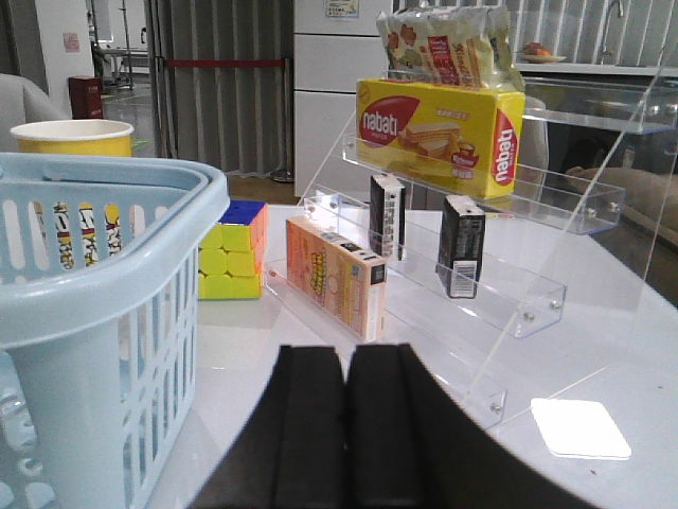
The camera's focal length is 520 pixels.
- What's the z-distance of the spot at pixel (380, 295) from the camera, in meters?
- About 0.484 meters
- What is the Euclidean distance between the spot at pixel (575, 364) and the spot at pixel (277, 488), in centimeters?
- About 47.7 centimeters
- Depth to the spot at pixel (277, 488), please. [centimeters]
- About 7.4 centimeters
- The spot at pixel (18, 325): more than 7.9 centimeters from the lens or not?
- Yes
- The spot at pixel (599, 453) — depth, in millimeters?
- About 377 millimeters
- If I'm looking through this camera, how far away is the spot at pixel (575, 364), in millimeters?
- About 485 millimeters
